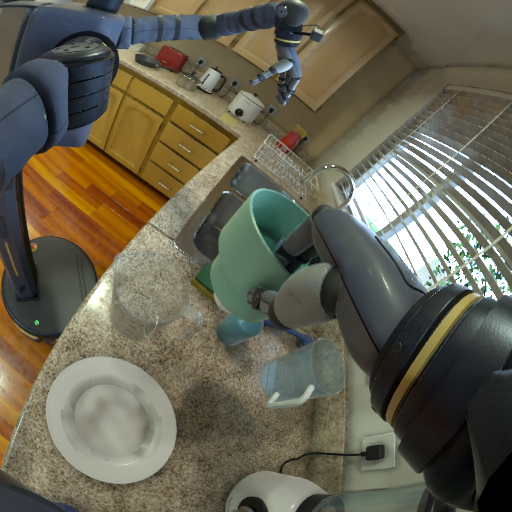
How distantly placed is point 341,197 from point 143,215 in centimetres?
146.0

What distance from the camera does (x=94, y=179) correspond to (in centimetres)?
148.8

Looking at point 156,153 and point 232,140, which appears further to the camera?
point 156,153

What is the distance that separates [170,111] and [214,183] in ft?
3.406

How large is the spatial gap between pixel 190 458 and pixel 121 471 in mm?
133

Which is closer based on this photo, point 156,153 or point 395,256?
point 395,256

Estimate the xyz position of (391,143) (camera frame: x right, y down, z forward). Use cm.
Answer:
(77.8, -64.6, 104.3)

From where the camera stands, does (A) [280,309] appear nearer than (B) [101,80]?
Yes

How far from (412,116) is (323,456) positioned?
1625 millimetres

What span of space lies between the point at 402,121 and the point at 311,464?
1661 millimetres

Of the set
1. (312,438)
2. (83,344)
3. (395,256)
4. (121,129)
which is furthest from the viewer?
(121,129)

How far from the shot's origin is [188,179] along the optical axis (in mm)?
1679

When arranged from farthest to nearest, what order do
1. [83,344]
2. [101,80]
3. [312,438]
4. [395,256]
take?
1. [312,438]
2. [83,344]
3. [101,80]
4. [395,256]

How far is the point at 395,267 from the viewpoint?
0.269ft

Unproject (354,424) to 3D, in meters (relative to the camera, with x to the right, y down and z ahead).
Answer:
(0.241, 0.413, 0.417)

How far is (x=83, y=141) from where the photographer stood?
0.324 metres

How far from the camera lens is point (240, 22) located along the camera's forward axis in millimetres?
355

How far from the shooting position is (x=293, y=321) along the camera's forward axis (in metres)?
0.115

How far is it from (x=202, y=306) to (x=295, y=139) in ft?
5.506

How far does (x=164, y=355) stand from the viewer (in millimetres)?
386

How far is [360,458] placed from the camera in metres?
0.336

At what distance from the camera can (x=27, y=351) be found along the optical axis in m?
0.663

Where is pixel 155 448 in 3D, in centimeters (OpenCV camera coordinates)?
(-16.3, 31.3, 25.3)
